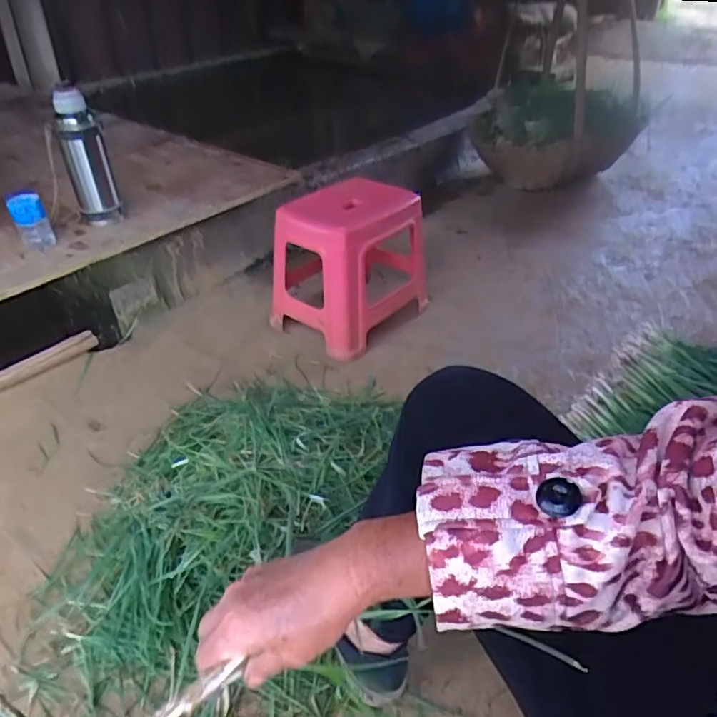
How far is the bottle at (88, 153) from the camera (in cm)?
128.5
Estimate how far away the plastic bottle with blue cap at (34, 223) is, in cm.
123.6
